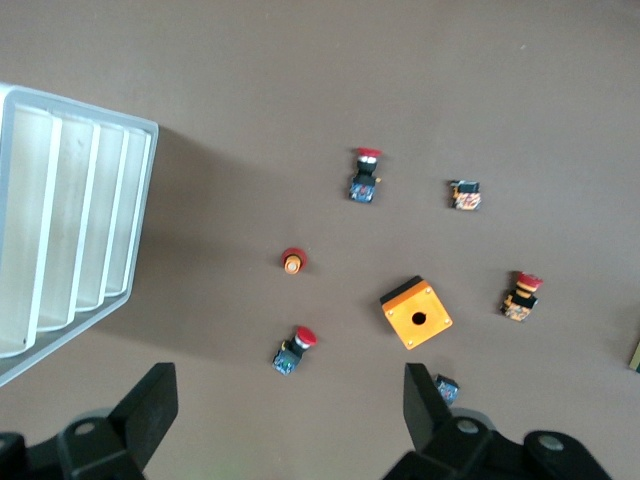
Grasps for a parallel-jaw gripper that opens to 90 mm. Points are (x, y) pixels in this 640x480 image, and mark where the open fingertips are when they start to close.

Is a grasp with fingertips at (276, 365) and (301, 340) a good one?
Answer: No

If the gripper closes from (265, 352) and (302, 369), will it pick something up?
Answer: Yes

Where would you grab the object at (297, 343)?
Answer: [[269, 357], [319, 336]]

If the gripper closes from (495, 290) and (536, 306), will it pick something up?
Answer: Yes

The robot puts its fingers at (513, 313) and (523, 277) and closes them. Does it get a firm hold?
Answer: No

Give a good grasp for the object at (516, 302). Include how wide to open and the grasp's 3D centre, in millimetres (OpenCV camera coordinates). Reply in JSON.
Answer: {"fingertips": [[498, 284], [542, 299]], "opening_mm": 79, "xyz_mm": [321, 77, 626]}

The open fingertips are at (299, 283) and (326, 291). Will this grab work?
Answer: No

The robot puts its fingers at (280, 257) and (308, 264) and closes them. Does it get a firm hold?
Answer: Yes

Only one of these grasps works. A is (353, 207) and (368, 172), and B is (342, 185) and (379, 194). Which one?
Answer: B

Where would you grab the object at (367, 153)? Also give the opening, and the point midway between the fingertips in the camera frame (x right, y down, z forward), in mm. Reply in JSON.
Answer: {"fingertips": [[347, 172], [381, 179]], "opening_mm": 53, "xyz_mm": [63, -105, 589]}

